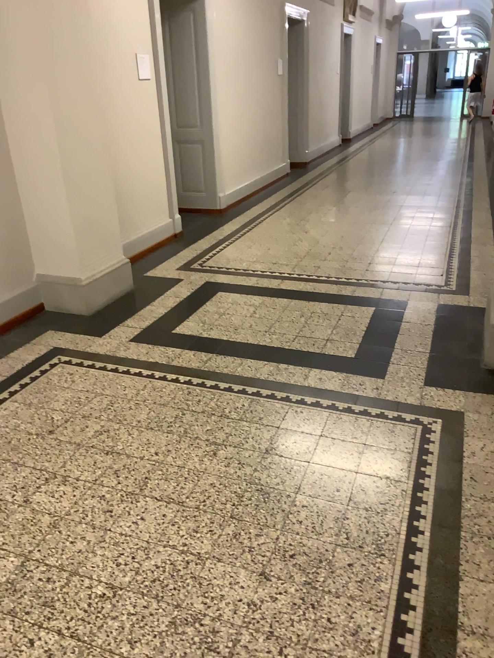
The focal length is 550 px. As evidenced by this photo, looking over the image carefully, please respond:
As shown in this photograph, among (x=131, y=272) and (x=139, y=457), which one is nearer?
(x=139, y=457)

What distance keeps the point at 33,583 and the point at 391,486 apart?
1352 millimetres

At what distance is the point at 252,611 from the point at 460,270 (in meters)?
3.54

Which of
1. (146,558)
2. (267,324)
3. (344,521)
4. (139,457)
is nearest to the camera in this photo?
(146,558)

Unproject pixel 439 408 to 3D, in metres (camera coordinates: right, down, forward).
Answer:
(0.94, 0.40, 2.67)

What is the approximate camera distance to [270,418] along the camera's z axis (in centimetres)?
265

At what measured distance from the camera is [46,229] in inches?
147

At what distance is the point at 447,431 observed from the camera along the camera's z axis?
2494 mm

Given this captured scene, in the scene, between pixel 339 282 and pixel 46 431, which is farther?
pixel 339 282

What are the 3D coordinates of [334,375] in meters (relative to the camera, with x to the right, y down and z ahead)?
(0.48, 0.27, 3.02)

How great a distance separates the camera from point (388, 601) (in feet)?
5.59

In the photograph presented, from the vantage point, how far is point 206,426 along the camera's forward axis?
102 inches

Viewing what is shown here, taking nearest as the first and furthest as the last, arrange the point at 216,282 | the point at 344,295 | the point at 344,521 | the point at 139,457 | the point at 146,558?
1. the point at 146,558
2. the point at 344,521
3. the point at 139,457
4. the point at 344,295
5. the point at 216,282

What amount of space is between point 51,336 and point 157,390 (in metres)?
1.10

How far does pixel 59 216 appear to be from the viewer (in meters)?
3.66

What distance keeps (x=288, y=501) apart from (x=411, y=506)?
467 mm

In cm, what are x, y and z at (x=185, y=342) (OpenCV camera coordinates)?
(-40, 9, 346)

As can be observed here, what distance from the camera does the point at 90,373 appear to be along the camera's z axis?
3.13 m

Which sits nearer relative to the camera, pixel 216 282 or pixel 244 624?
pixel 244 624

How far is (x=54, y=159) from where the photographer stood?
138 inches

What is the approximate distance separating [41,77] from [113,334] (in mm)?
1627

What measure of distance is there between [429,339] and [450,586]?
6.14ft

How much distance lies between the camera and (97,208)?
12.9ft
